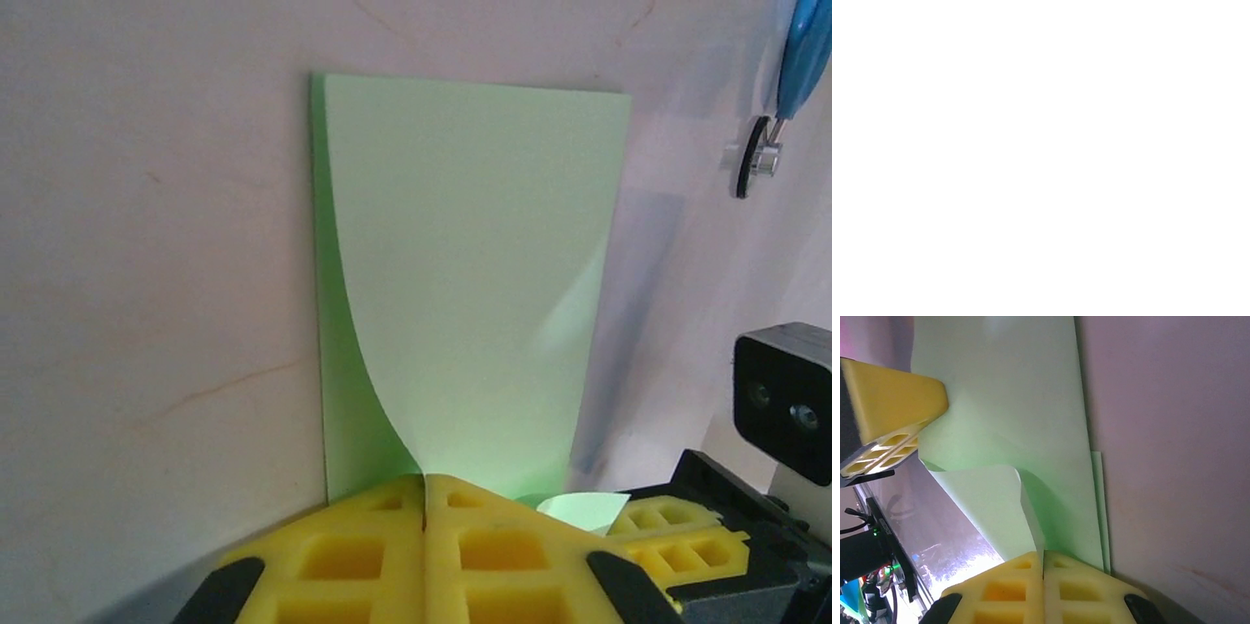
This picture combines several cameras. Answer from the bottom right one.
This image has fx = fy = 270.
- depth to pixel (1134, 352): 0.061 m
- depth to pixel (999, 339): 0.095 m
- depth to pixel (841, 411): 0.103 m
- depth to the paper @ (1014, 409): 0.098 m
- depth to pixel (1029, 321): 0.082 m
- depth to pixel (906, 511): 0.278 m
